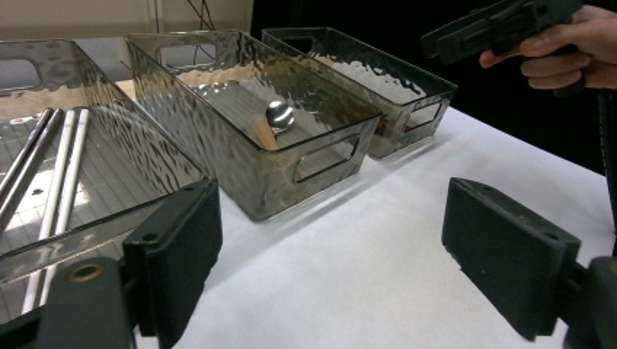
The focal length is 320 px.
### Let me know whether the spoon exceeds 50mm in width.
No

